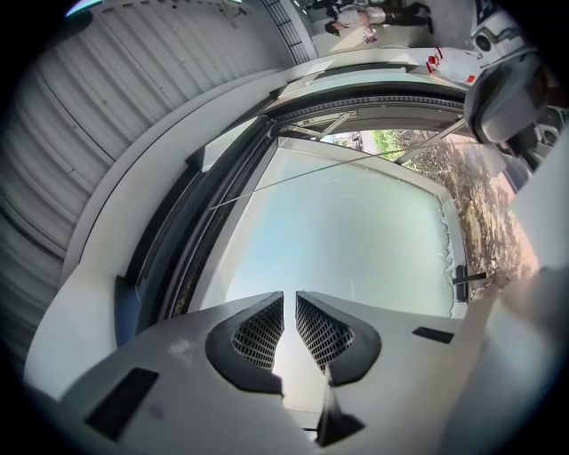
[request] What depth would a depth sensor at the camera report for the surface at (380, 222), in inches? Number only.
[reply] 13.7
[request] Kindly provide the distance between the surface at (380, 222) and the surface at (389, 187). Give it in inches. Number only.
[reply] 6.7
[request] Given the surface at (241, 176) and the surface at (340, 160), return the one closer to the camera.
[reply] surface at (241, 176)
